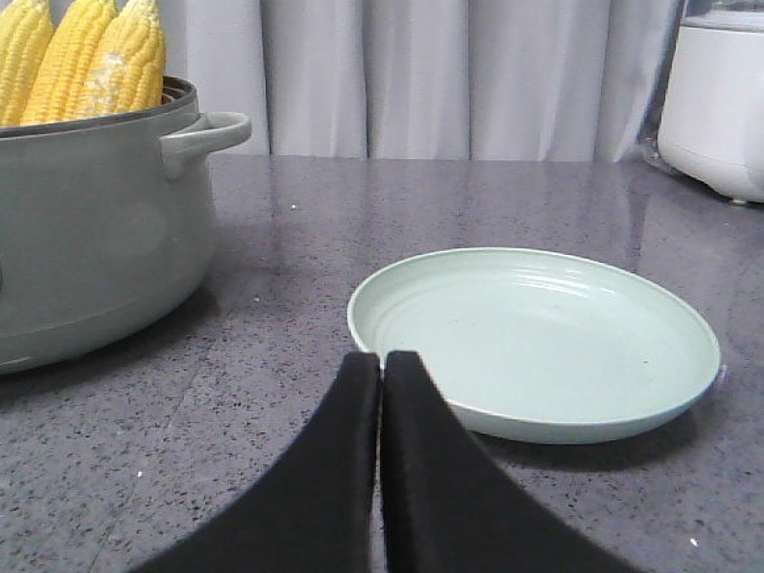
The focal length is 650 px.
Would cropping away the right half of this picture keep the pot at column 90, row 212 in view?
yes
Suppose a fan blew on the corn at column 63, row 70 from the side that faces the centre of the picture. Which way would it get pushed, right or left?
left
